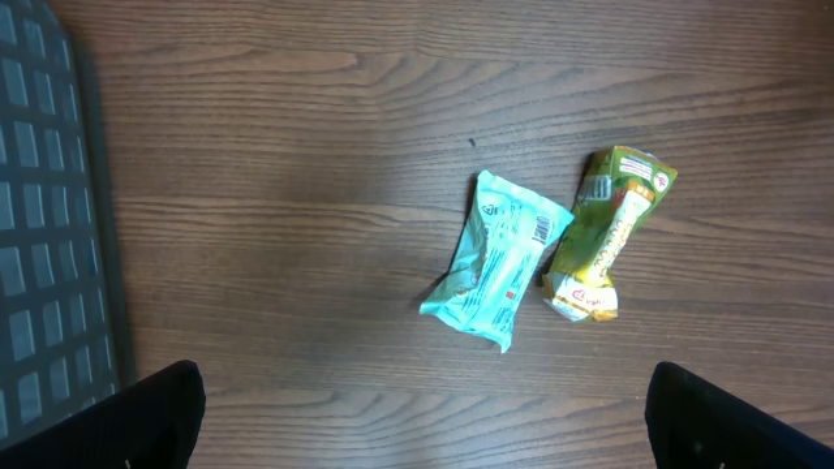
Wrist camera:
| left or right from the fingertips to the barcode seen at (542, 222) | Right. |
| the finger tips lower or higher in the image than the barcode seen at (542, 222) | Lower. |
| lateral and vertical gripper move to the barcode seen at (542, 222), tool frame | Right 9.7 cm, down 6.3 cm. |
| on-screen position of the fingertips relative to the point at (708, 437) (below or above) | Above. |
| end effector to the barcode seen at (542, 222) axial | 23.1 cm. |
